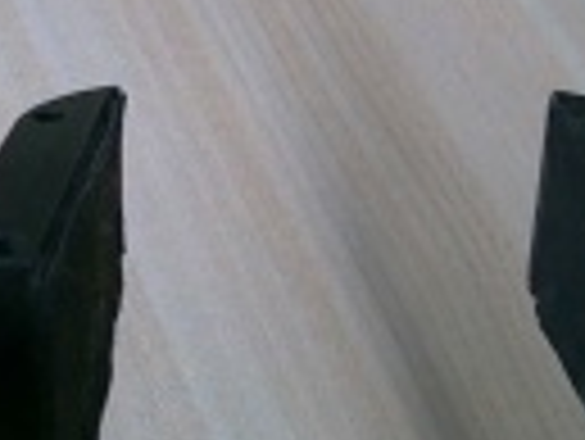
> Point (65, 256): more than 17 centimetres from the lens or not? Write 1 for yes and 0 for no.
0
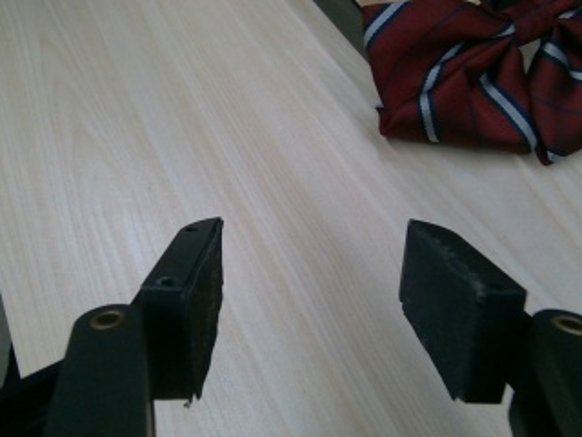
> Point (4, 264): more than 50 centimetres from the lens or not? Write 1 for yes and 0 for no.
0
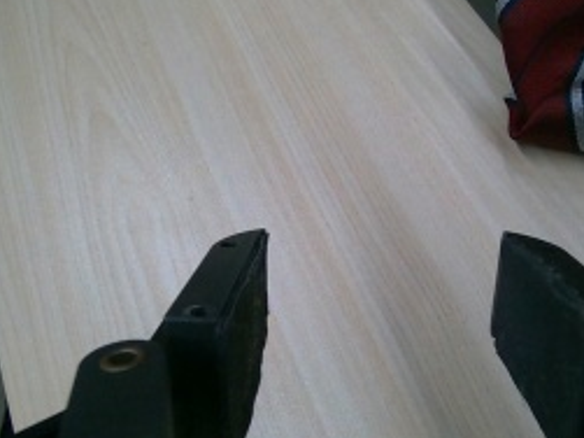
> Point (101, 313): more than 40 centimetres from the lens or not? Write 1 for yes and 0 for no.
0
